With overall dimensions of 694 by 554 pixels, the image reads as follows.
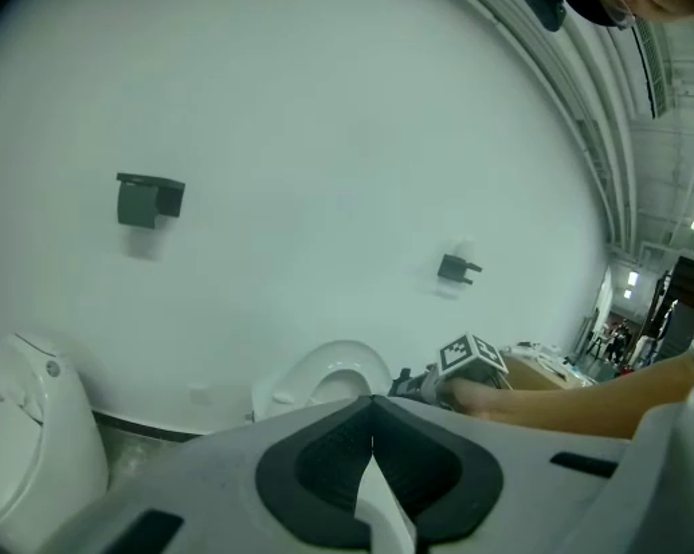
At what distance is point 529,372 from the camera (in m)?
0.93

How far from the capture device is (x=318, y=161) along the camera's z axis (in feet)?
1.96

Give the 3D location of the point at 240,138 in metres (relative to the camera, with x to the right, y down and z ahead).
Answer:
(-0.316, -0.411, 0.517)

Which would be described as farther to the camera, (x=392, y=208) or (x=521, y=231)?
(x=521, y=231)

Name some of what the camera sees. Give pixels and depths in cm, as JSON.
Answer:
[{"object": "toilet", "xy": [324, 376], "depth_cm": 40.6}]

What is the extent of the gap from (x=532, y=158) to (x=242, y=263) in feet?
5.20

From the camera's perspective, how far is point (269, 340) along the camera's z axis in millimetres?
683

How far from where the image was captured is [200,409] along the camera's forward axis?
65.5 centimetres

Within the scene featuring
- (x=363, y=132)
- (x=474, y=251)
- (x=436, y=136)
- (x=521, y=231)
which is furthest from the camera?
(x=521, y=231)

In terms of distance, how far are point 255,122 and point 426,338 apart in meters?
1.08

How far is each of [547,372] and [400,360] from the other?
3.598ft

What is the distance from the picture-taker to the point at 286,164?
1.885ft

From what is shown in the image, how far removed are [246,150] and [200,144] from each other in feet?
0.47

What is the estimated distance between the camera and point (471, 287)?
921 millimetres

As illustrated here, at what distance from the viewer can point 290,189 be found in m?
0.60

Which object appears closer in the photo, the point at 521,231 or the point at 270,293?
the point at 270,293

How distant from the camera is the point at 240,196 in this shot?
560 millimetres

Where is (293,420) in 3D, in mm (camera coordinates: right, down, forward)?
(-24, 60, 72)
